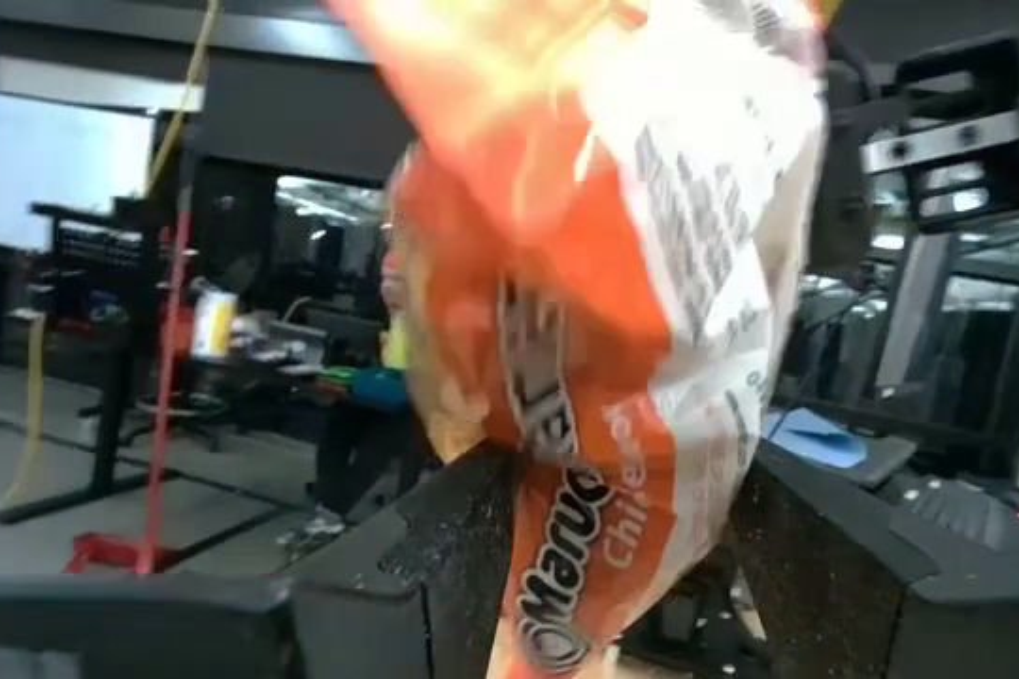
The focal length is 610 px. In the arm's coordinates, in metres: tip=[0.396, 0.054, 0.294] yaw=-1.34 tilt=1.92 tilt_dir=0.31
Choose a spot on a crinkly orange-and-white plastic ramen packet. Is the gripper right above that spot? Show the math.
Crinkly orange-and-white plastic ramen packet: at (604, 182)
Going straight down, the gripper lands at: (582, 619)
Gap right in the image ≈ -0.012 m, ignoring height (the point only appears right of the landing spot because of the viewpoint)
Gap up in the image ≈ -0.031 m, ignoring height (the point only appears above the landing spot because of the viewpoint)
Image right, in the arm's axes = (cos(yaw), sin(yaw)) = (cos(-1.34), sin(-1.34)) = (0.229, -0.973)
Image up, in the arm's axes = (-sin(yaw), cos(yaw)) = (0.973, 0.229)
Move = gap right × image right + gap up × image up = -0.012 × (0.229, -0.973) + (-0.031) × (0.973, 0.229) = (-0.033, 0.005) m
Goal = tip + move = (0.396, 0.054) + (-0.033, 0.005) = (0.363, 0.059) m
Length of the move = √((-0.033)² + 0.005²) = 0.033 m
Lined up (within 0.02 m)? 0.033 ≥ 0.02, so no
